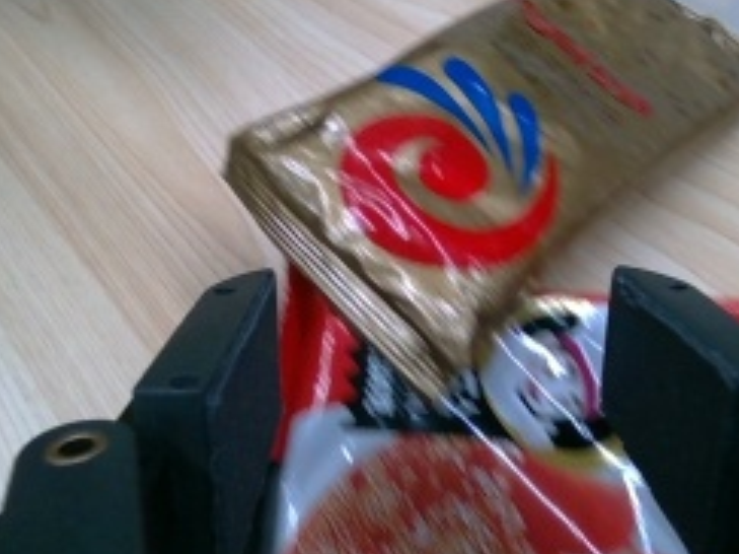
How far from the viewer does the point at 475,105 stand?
0.16 m

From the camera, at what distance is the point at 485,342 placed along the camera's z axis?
14.5 cm

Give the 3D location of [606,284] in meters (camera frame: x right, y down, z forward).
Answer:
(0.069, 0.002, 0.189)

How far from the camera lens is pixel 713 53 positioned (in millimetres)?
209

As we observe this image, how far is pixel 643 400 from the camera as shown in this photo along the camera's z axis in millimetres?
87

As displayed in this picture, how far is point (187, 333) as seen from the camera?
81 mm

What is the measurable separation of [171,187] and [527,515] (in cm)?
14.3

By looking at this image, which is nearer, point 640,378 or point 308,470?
point 640,378

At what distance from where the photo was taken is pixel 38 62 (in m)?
0.24

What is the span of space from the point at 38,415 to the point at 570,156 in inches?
5.79

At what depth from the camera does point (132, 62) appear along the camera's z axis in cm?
23.8

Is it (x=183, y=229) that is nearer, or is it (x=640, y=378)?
(x=640, y=378)

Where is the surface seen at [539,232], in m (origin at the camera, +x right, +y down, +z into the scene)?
(0.037, -0.010, 0.143)

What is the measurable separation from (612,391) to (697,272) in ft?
0.38

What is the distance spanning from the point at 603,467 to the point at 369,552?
5.1 centimetres

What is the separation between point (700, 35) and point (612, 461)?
0.15 metres

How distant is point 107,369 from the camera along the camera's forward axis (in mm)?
176

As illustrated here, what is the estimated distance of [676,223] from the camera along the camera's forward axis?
0.658 feet

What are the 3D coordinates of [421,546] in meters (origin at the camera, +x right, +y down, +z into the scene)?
(0.010, 0.050, 0.124)

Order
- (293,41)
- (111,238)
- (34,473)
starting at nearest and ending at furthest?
(34,473)
(111,238)
(293,41)

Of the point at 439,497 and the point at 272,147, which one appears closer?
the point at 439,497

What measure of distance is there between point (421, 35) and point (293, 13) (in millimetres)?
50

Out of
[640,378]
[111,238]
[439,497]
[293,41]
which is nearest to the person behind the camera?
[640,378]
